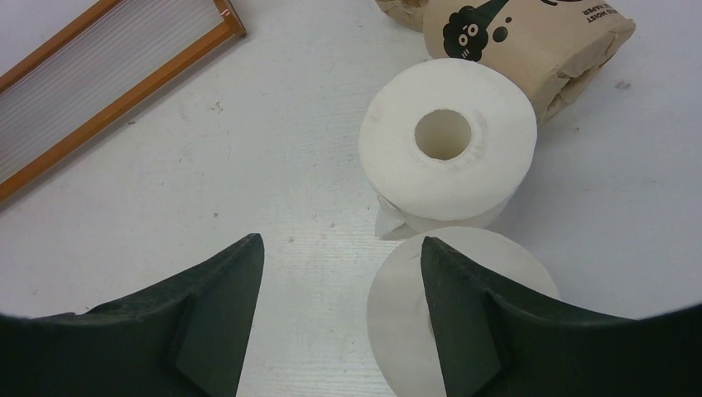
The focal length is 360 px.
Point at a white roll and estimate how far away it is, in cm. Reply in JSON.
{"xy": [447, 141], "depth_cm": 24.5}
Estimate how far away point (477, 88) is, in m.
0.229
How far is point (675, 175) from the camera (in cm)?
27.5
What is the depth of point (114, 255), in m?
0.407
